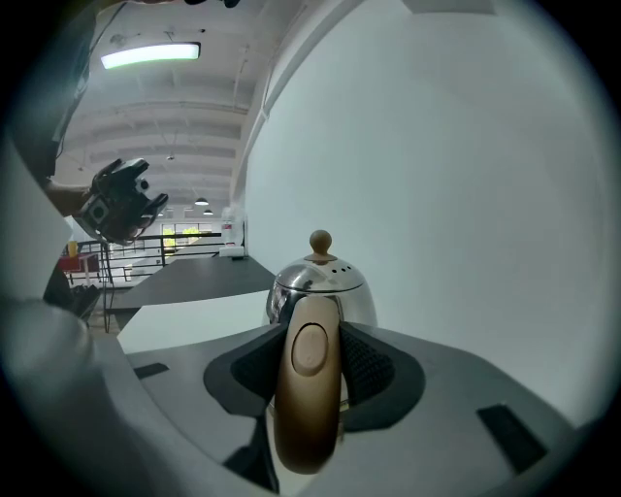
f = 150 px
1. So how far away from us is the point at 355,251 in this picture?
32.4 centimetres
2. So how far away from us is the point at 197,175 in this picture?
395.9 centimetres
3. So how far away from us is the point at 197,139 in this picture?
278.9 centimetres
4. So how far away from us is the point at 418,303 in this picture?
20.2 centimetres
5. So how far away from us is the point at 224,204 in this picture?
548.6 centimetres
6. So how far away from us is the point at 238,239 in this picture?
161.0 centimetres
